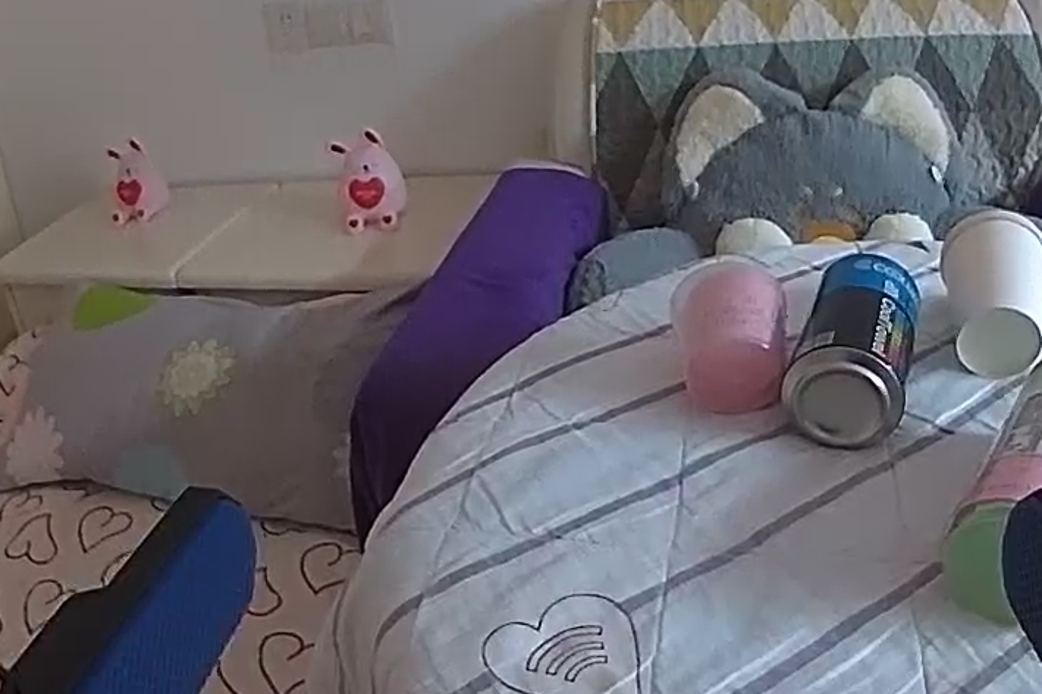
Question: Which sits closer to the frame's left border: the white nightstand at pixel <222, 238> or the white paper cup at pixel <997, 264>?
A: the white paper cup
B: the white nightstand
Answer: B

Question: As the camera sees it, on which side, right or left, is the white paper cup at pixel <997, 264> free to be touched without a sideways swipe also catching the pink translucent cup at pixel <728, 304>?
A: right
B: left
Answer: A

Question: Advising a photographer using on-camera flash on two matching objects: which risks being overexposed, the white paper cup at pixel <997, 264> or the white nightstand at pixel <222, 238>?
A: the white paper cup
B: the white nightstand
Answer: A

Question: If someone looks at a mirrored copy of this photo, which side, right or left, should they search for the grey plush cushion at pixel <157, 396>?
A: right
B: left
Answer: A

